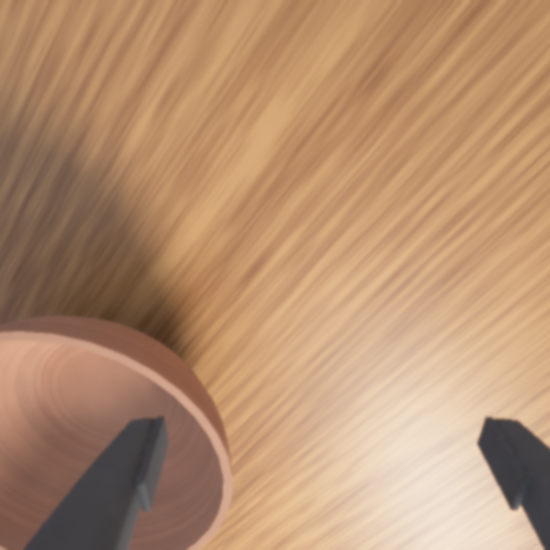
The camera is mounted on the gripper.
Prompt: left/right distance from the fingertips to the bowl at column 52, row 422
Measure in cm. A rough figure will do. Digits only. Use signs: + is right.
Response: -11

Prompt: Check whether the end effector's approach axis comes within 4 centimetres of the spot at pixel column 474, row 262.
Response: no

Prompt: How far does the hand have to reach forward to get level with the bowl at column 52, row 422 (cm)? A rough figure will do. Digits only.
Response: 7

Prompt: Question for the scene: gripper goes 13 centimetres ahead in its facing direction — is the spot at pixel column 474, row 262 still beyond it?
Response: no

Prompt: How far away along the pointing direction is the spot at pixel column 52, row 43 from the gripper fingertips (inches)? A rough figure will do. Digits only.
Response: 3

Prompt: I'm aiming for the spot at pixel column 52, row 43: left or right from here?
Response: left

